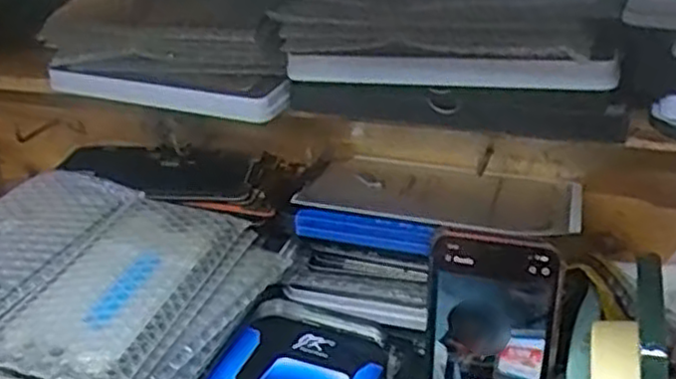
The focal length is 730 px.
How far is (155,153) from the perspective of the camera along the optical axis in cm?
55.0

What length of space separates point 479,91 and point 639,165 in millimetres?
140

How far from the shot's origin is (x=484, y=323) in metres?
0.44

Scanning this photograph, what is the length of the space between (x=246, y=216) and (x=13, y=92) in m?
0.22

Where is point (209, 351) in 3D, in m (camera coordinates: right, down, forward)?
(-0.074, 0.093, 0.414)

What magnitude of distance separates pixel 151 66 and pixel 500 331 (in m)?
0.28

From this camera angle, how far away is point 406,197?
0.47 m

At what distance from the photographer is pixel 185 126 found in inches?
22.76

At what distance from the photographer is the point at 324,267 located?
50.2 centimetres

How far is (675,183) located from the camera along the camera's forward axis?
18.60 inches

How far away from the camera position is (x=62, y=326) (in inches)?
14.82

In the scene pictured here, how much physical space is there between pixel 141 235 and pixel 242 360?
0.335ft

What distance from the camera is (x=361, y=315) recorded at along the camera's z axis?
19.36 inches

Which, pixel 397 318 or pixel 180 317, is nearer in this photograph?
pixel 180 317

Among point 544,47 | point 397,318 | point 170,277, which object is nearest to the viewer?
point 544,47

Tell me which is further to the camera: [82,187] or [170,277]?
[82,187]

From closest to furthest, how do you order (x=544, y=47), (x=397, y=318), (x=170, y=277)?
1. (x=544, y=47)
2. (x=170, y=277)
3. (x=397, y=318)

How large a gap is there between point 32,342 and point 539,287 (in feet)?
0.91

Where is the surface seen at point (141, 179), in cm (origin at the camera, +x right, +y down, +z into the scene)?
(-15.1, -0.8, 55.8)

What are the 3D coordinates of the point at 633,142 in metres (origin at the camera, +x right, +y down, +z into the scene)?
(0.162, -0.026, 0.406)

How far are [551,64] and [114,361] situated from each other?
267 millimetres

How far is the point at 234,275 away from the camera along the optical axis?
0.46 meters

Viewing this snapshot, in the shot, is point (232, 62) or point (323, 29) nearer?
point (323, 29)
